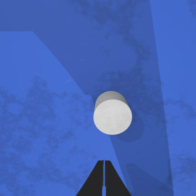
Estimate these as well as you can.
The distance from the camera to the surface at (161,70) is 5.6 inches.
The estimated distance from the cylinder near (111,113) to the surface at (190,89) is 3.8 inches.
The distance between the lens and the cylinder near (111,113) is 4.9 inches.
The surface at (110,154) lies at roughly 6.9 inches from the camera.
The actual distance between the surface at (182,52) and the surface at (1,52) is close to 7.3 inches.
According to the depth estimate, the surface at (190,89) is 5.8 inches from the camera.
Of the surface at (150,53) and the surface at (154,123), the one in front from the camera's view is the surface at (150,53).
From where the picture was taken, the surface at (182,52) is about 5.4 inches away.
